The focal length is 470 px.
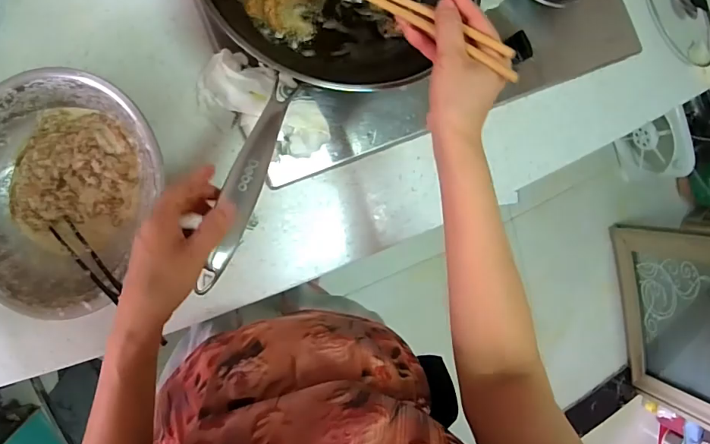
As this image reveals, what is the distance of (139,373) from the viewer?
1.001 ft

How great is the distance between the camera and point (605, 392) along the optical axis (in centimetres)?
161.2

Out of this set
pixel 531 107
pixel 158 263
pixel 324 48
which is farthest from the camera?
pixel 531 107

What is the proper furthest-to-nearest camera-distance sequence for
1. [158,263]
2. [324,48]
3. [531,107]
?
[531,107], [324,48], [158,263]

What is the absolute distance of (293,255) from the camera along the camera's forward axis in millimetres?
574

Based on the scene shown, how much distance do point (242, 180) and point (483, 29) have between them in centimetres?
23.6

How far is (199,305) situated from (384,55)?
372mm

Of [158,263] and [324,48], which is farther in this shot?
[324,48]

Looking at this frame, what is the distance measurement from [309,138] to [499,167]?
270 mm

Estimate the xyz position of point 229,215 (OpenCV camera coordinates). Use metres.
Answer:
(-0.097, -0.005, 0.354)

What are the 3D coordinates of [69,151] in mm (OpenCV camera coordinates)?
(-328, -83, 464)

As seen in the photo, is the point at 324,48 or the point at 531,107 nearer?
the point at 324,48

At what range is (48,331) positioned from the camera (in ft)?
1.635

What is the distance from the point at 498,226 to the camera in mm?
375

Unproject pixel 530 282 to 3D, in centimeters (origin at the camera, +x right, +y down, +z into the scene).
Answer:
(60.3, 20.2, 149.5)

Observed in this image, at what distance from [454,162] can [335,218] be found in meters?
0.259

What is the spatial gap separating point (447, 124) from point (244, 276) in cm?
31.4

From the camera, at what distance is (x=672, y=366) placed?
4.582 feet

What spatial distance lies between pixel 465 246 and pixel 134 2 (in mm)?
489

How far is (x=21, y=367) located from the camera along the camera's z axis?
19.49 inches

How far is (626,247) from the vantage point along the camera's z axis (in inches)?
58.97

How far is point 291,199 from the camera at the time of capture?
57.1cm
